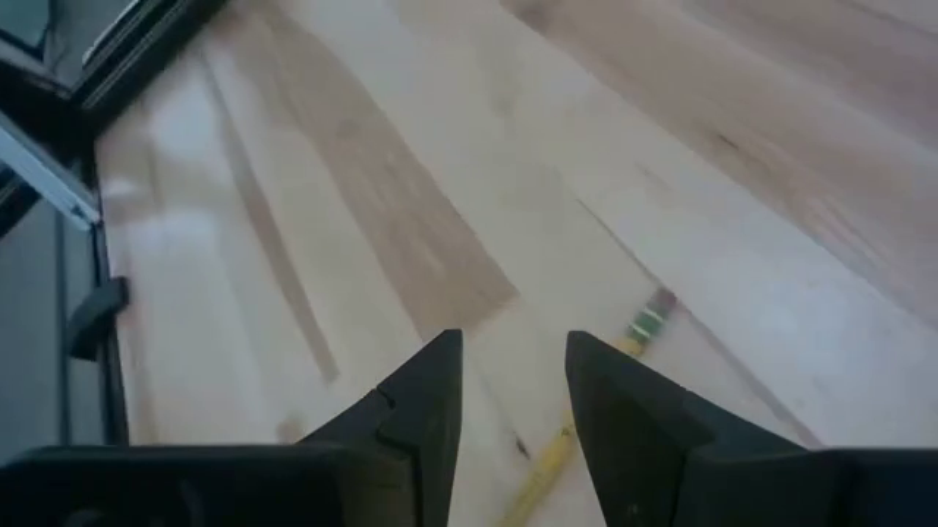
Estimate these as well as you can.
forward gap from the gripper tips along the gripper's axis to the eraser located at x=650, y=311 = 2.3 in
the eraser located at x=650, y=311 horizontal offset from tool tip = right by 2.1 in
